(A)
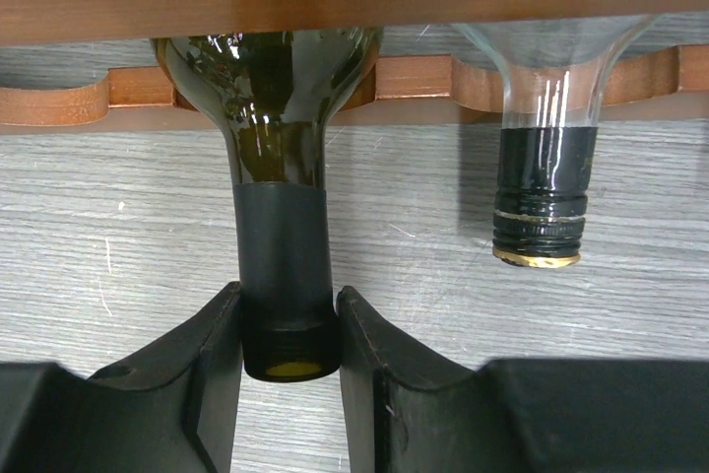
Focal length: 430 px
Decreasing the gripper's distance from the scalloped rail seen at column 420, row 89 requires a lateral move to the right.
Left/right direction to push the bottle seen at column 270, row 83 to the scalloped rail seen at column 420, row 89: right.
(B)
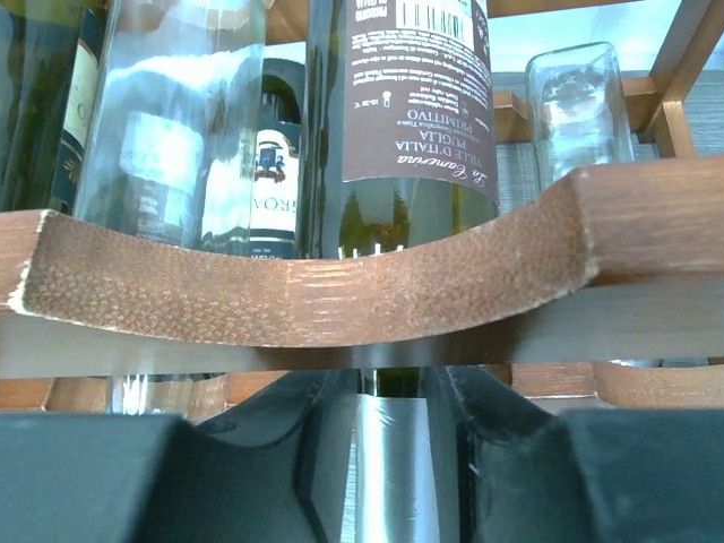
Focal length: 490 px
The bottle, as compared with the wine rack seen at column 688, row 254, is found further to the left in the image.
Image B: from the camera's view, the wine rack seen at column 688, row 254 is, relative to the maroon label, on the right.
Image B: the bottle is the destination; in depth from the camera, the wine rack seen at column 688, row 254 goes farther
